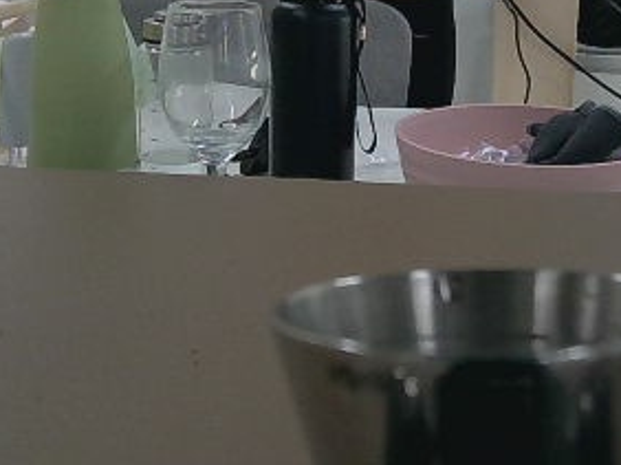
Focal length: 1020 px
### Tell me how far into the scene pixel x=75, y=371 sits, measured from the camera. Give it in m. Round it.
Approx. 0.39 m.

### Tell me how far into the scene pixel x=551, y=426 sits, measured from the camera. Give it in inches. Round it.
Approx. 6 in.

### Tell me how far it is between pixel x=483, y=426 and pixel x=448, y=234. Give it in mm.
Approx. 388 mm.

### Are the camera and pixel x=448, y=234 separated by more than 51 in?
No.

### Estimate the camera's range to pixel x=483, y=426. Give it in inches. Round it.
Approx. 5 in.

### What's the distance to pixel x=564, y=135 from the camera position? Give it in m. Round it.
Approx. 0.71 m.

